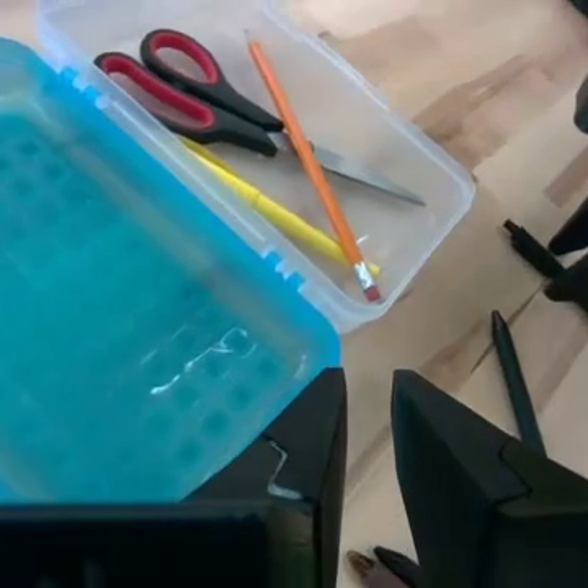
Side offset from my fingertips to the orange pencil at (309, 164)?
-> left 1.8 cm
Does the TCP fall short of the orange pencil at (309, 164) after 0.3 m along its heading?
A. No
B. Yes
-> A. No
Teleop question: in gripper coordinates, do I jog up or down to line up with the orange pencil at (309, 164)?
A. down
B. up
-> B. up
